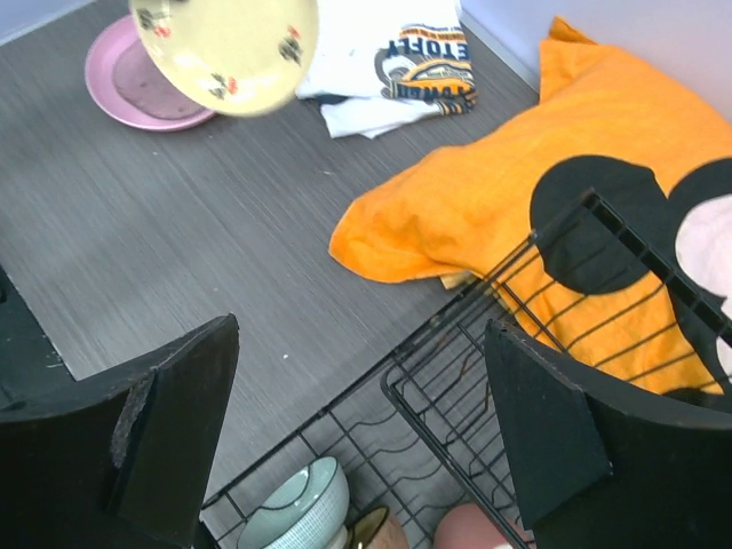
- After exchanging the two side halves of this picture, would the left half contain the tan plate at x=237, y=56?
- No
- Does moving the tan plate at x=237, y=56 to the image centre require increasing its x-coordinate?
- Yes
